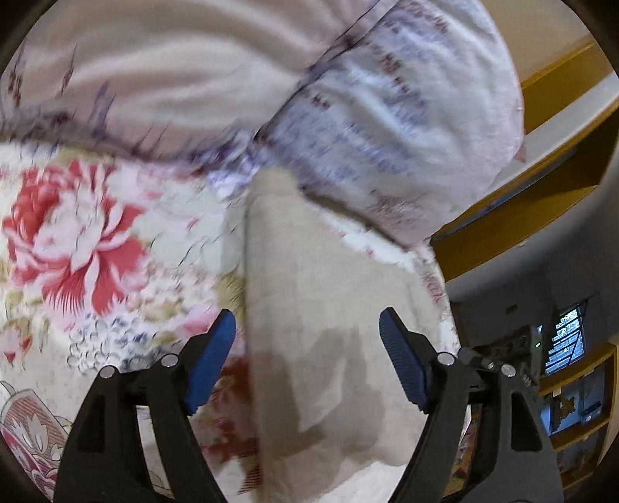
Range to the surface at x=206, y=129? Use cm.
14.8 centimeters
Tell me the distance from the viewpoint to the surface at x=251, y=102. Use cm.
15.6 centimeters
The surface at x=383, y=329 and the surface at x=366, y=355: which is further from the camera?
the surface at x=366, y=355
